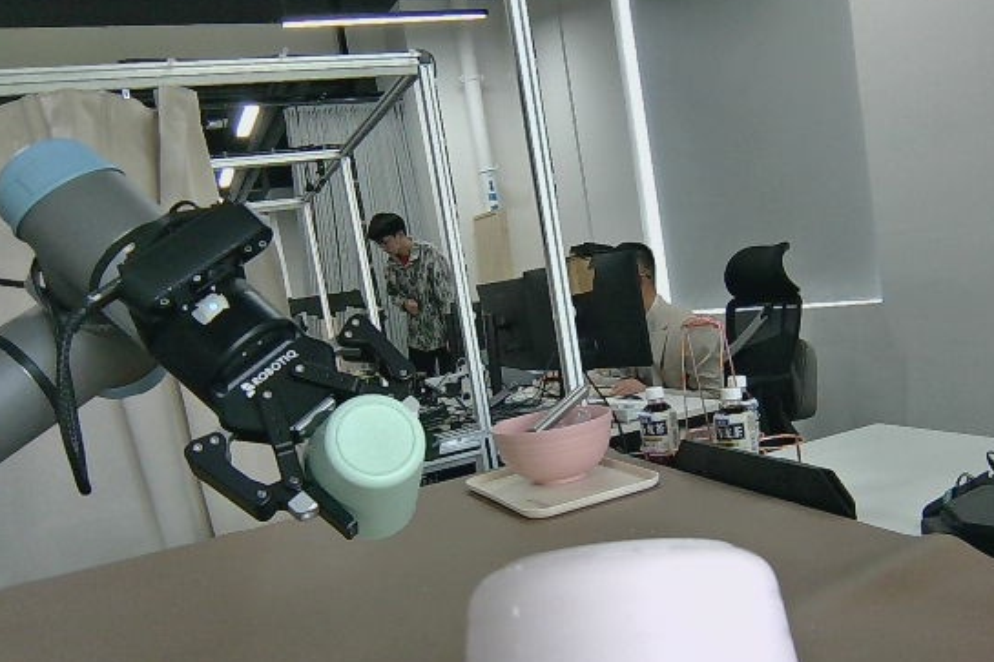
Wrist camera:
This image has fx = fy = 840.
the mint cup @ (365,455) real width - 64 mm.
